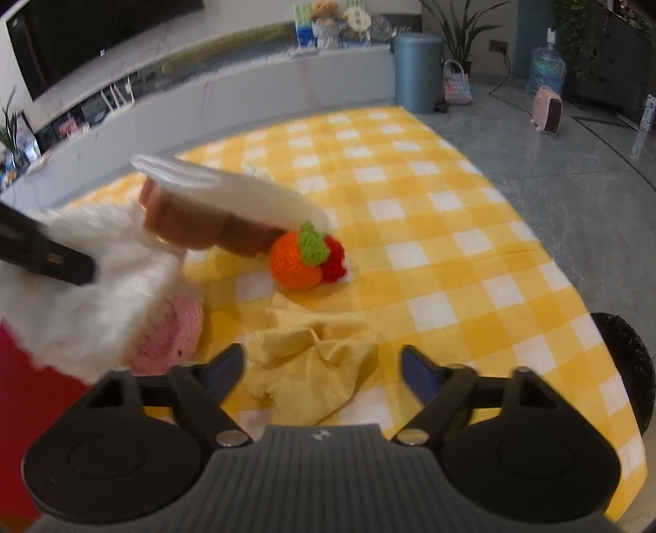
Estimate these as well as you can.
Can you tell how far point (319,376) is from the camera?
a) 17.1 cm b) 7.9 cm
a
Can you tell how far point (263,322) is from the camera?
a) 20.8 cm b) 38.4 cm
a
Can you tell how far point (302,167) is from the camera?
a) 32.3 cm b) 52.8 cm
a
